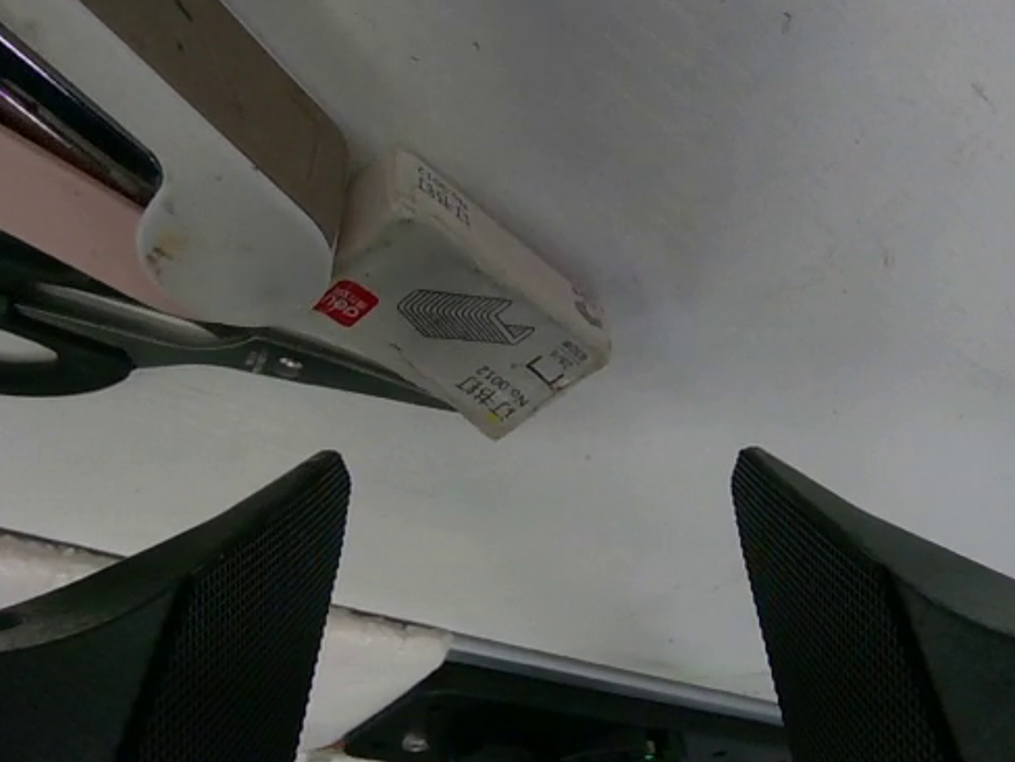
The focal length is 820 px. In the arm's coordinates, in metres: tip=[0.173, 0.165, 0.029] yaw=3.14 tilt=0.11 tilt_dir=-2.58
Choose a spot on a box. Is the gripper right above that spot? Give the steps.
Box: pixel (439, 294)
Spot straight below the gripper: (534, 398)
Offset right in the image ≈ -0.015 m
Offset up in the image ≈ 0.028 m
Image right, in the arm's axes = (cos(yaw), sin(yaw)) = (cos(3.14), sin(3.14)) = (-1.000, 0.002)
Image up, in the arm's axes = (-sin(yaw), cos(yaw)) = (-0.002, -1.000)
Move = offset right · image right + offset up · image up = -0.015 · (-1.000, 0.002) + 0.028 · (-0.002, -1.000) = (0.015, -0.028) m
Target = tip + move = (0.173, 0.165) + (0.015, -0.028) = (0.188, 0.137) m
Distance to move = √(0.015² + (-0.028)²) = 0.032 m
Lined up (within 0.02 m)? 0.032 ≥ 0.02, so no
